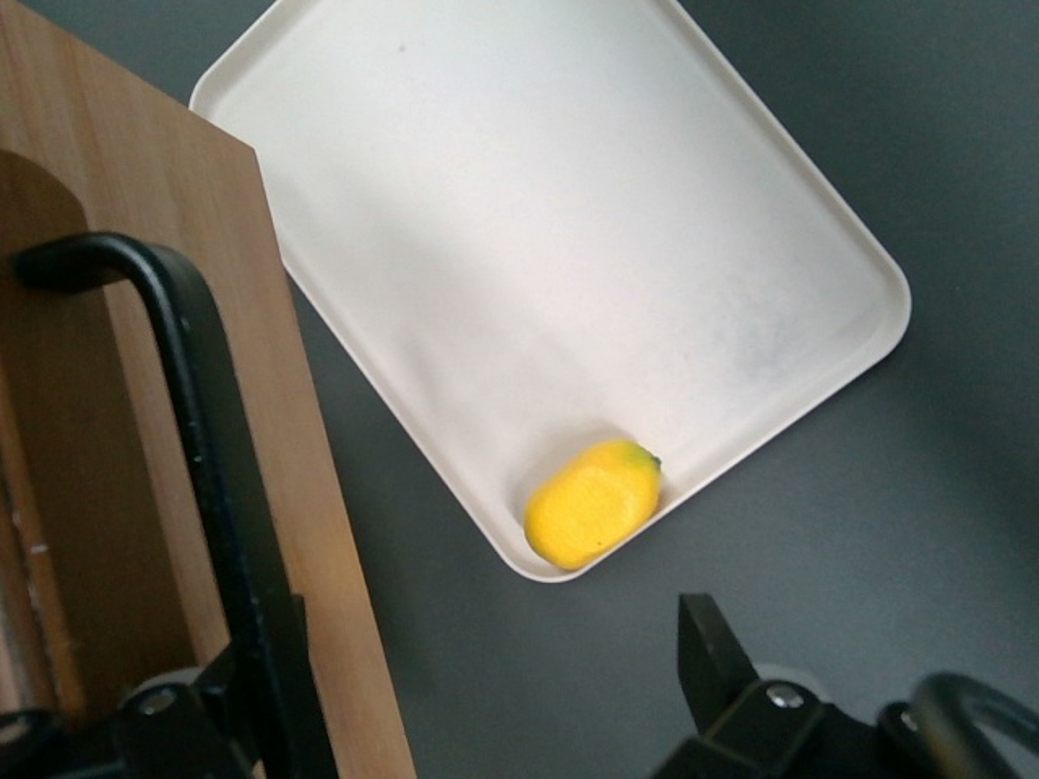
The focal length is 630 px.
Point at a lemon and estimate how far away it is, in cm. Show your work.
Pixel: (604, 494)
Edges: (534, 550), (652, 456)
Span in the image = √((652 − 534)² + (550 − 456)²) = 151 px
Physical span ≈ 8.2 cm
Distance = focal length × physical span / span in the image = 630 × 8.2 / 151 = 34.2 cm
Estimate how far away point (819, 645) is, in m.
0.355
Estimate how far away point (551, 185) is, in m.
0.365
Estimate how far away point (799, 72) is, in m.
0.338
